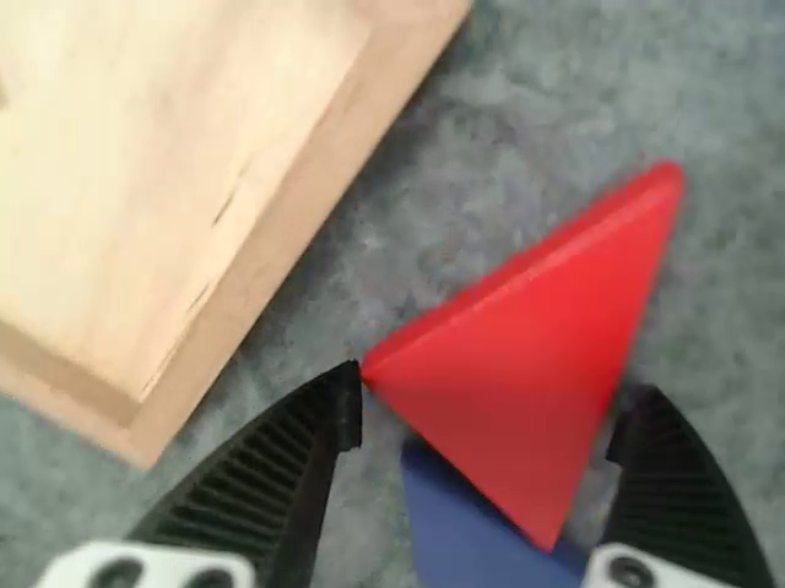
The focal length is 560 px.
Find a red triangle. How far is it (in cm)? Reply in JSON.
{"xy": [505, 374], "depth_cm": 12.1}
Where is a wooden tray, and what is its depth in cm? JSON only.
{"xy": [184, 137], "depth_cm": 10.7}
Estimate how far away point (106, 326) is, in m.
0.131
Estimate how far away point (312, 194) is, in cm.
10.2
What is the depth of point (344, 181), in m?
0.100
